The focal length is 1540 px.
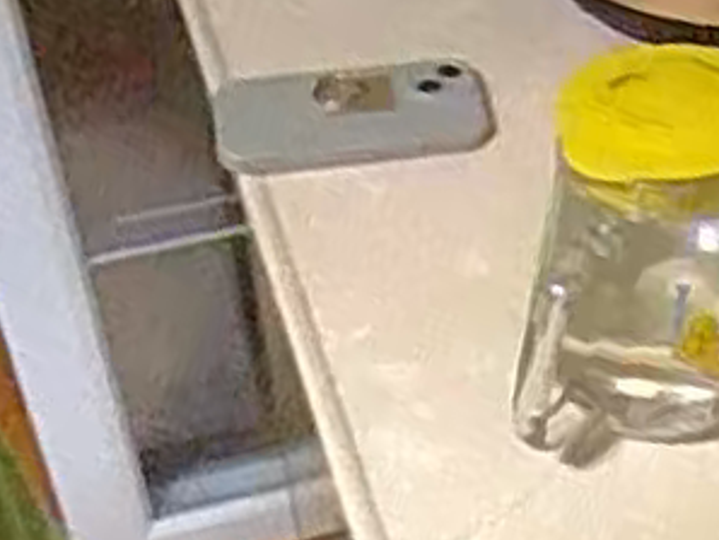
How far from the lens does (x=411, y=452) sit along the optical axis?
722 mm

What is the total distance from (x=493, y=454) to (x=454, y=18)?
0.413 m

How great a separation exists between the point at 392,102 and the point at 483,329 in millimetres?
174

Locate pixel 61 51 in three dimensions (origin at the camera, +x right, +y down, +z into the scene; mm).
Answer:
(-303, -222, 1601)

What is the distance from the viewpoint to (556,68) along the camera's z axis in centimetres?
97.4

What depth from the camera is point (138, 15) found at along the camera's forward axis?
1.538m

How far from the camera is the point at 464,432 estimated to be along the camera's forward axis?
72.4cm

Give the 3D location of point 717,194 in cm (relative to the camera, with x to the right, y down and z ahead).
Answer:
(13.9, -3.0, 59.2)

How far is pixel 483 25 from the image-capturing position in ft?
3.330

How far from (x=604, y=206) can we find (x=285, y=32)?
60.0cm

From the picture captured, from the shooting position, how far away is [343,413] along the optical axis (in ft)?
2.419

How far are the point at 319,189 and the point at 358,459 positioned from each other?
0.200 m

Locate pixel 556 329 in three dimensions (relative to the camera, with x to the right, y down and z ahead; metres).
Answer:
(0.082, 0.025, 0.637)

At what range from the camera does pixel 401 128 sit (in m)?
0.897

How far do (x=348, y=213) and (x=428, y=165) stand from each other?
2.07 inches

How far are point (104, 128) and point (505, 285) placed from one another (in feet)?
2.978

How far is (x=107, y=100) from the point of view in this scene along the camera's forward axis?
1602 mm

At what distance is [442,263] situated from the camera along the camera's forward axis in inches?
32.46
